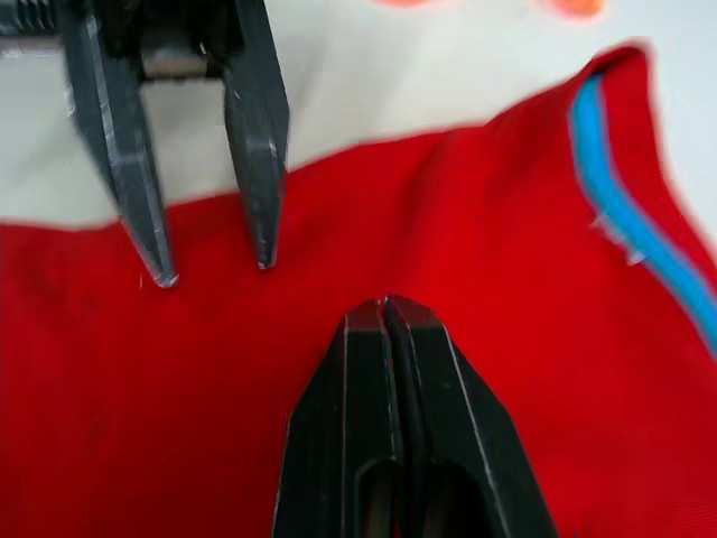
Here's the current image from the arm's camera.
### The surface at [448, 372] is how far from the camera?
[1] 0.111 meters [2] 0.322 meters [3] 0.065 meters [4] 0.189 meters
[3]

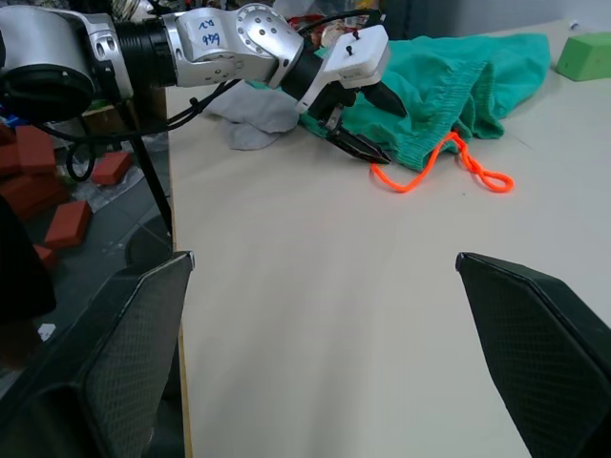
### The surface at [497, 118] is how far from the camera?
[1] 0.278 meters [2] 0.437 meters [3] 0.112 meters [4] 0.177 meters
[2]

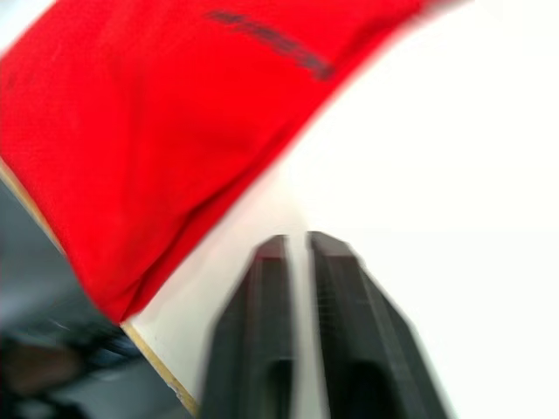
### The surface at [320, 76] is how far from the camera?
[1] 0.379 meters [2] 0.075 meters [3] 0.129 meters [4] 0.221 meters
[3]

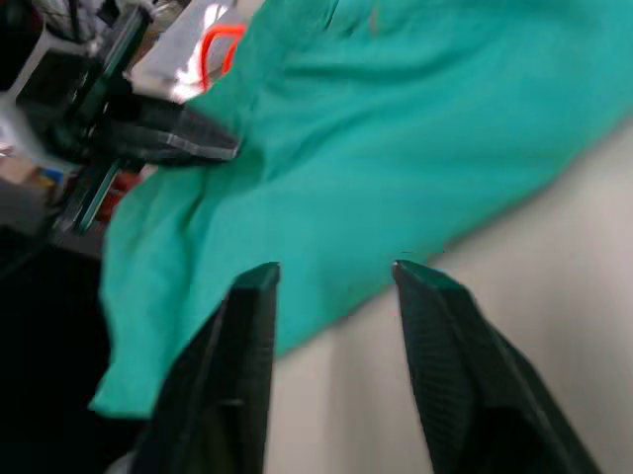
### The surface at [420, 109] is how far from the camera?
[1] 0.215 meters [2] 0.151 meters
[2]

